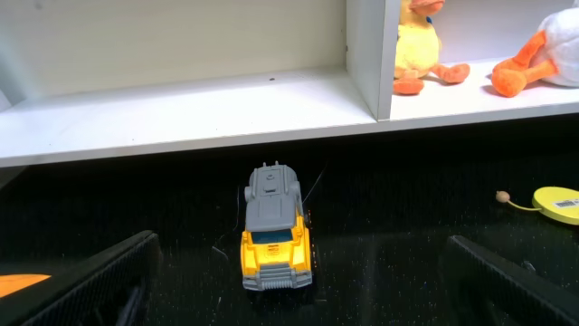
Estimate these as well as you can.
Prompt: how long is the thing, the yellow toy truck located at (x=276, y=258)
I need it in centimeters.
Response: Roughly 11.0 cm at its longest.

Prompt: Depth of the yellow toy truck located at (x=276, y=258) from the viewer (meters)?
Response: Roughly 0.231 m from the viewpoint.

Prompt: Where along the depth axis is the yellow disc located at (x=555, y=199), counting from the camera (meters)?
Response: Looks like 0.298 m.

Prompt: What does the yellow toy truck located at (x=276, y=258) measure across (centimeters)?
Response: Probably around 5.0 cm.

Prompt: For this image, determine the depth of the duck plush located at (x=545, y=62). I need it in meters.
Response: Close to 0.299 m.

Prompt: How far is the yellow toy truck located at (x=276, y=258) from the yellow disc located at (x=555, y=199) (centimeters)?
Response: 29.5 cm or so.

